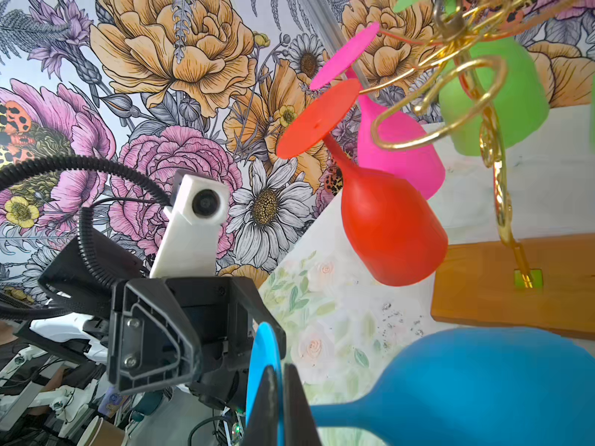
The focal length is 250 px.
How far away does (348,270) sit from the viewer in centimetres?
56.0

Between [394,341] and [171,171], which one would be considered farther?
[171,171]

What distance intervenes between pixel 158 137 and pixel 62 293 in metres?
0.50

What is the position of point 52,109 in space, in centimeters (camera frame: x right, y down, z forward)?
(-51.6, -22.4, 50.0)

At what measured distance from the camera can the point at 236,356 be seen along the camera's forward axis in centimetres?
17.6

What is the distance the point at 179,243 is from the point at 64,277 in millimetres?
103

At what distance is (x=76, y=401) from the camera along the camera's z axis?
0.94 m

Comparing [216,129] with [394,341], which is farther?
[216,129]

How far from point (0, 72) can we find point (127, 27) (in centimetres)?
25.0

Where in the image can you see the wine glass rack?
[504, 215]

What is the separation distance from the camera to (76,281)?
19.2 cm

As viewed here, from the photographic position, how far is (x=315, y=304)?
21.91 inches

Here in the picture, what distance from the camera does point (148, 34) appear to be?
1.812ft

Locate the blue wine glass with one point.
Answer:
[510, 389]

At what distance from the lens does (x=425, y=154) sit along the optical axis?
288 mm

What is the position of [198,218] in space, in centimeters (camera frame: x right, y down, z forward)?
(-7.5, -0.2, 18.4)

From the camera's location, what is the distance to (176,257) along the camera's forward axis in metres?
0.18

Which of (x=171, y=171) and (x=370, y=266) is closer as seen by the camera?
(x=370, y=266)

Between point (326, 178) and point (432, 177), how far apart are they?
55.3 centimetres
